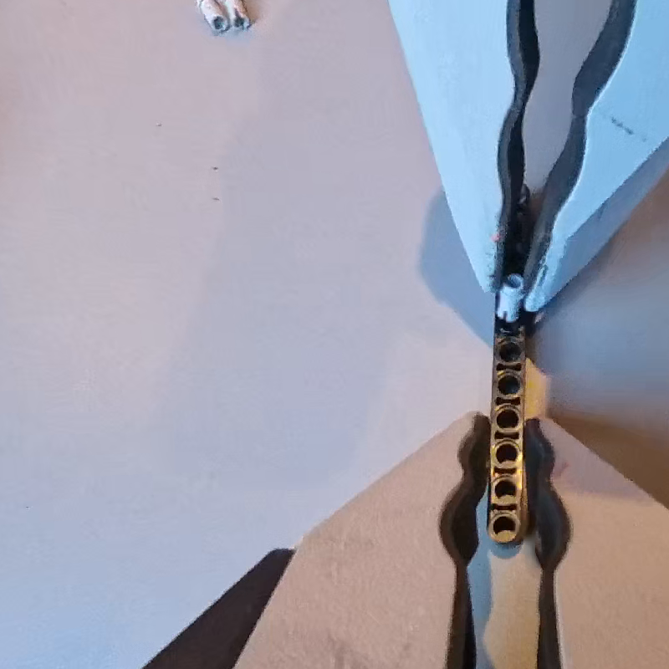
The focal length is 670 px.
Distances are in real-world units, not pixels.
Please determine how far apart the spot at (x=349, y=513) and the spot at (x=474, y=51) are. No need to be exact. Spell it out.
seven centimetres
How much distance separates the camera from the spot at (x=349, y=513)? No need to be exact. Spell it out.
ten centimetres
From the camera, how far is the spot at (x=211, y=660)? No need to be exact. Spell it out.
eight centimetres
